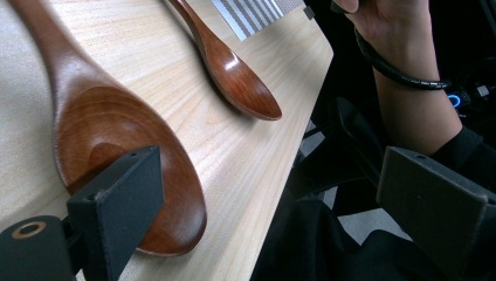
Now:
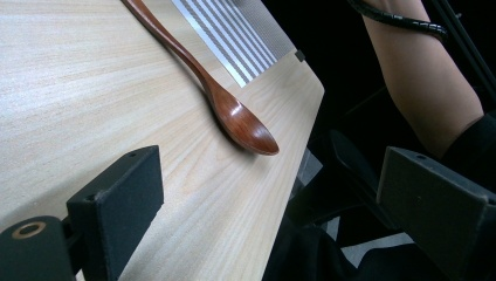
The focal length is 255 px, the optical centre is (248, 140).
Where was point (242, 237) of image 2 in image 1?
[235, 215]
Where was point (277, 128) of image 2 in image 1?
[281, 90]
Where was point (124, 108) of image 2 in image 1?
[85, 52]
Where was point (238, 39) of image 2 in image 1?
out of view
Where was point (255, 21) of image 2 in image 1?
out of view
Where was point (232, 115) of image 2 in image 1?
[227, 71]
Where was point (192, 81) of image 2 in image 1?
[180, 27]
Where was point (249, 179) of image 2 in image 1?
[246, 148]
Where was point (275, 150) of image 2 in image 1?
[277, 115]
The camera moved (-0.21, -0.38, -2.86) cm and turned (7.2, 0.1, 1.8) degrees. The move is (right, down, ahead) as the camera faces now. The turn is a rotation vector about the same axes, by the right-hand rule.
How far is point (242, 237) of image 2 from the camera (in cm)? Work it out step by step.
Match in image 1: (235, 215)
Lens distortion: small
Corrected for the turn = (235, 215) rotated by (-7.2, -0.1, -1.8) degrees = (237, 252)
Disparity in y = 252 − 237 = 15 px
Pixels from centre = 252 − 140 = 112 px
Depth = (focal length × move down − pixels from centre × move ahead) / disparity = (255 × (-0.38) − 112 × (-2.86)) / 15 = (-96.9 − (-320.32)) / 15 = 223.42 / 15 = 14.9 cm
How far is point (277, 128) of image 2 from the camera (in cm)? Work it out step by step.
Match in image 1: (281, 90)
Lens distortion: small
Corrected for the turn = (281, 90) rotated by (-7.2, -0.1, -1.8) degrees = (279, 122)
Disparity in y = 122 − 128 = -6 px, too small to triangulate
Depth by eye ≈ 26.4 cm
